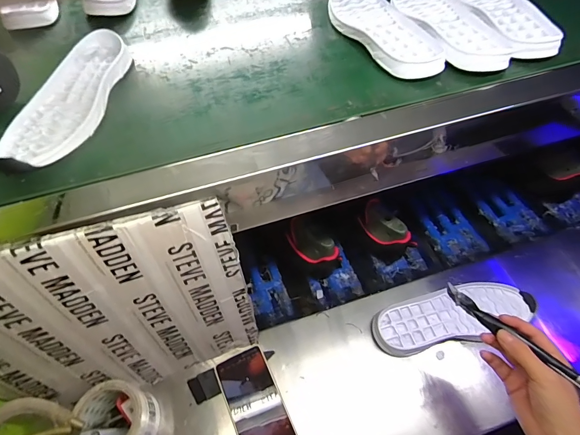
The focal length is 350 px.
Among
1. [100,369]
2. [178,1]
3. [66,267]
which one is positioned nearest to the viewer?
[66,267]

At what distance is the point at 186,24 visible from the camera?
548mm

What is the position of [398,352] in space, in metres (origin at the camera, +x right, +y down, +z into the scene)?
(0.173, 0.216, 0.556)

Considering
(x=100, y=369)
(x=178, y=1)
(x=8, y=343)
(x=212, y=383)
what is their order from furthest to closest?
(x=178, y=1) → (x=212, y=383) → (x=100, y=369) → (x=8, y=343)

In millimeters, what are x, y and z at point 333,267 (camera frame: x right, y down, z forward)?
(81, 95, 653)

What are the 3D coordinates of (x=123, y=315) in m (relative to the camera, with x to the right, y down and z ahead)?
(-0.202, 0.119, 0.414)

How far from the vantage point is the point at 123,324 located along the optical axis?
42.6cm

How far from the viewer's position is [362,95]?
42.8 cm

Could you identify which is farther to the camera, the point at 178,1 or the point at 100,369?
the point at 178,1

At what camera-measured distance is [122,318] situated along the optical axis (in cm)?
41.6

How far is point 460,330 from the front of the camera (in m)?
0.578

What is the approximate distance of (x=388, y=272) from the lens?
70.1 cm

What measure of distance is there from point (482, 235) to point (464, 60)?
0.442 meters

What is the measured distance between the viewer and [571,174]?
74.4cm

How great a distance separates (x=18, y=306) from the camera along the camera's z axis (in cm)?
35.2

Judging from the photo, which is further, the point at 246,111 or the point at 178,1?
the point at 178,1

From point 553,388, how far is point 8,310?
0.573 m

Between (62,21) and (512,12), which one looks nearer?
(512,12)

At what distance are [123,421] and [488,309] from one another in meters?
0.609

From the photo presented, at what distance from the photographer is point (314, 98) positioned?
0.425m

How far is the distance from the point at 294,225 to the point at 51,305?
39.7 cm

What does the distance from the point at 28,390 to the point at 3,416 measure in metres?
0.047

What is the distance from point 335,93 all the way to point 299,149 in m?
0.117
